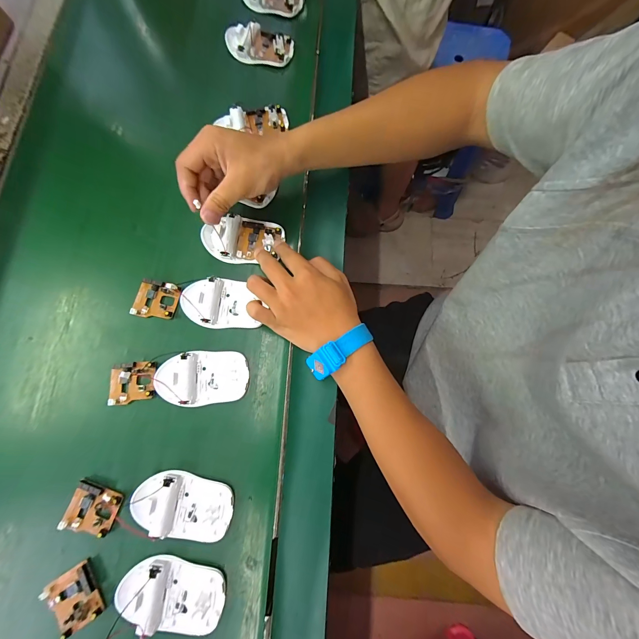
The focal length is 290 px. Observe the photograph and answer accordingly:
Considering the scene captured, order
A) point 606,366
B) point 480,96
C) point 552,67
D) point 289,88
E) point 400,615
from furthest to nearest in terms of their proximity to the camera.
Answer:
point 400,615, point 289,88, point 480,96, point 552,67, point 606,366

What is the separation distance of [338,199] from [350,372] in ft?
0.72

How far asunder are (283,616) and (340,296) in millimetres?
303

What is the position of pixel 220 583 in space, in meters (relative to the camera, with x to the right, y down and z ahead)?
(-0.093, 0.250, 0.279)

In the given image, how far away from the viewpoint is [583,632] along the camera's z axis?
0.18 m

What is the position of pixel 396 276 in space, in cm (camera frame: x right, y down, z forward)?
(30.3, -17.1, 115.9)

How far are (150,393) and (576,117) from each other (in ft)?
1.48

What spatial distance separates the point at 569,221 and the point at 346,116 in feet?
0.73

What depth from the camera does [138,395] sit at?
32.4cm

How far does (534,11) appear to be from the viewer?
934 millimetres

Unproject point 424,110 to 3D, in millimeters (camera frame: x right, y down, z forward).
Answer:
(112, -224, 316)

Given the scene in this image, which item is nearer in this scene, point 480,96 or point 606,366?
point 606,366

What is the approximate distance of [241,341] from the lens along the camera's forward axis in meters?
0.33

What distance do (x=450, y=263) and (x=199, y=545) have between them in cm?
117.8

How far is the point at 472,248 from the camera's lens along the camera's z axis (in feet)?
3.91

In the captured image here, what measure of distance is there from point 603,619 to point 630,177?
0.918ft

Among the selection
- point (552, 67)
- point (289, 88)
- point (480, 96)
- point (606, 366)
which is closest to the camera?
point (606, 366)

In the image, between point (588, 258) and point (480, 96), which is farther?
point (480, 96)

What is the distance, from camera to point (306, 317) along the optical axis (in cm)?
29.0

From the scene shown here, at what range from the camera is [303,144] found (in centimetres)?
29.1

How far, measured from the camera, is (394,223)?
3.855 feet

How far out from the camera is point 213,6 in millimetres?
453
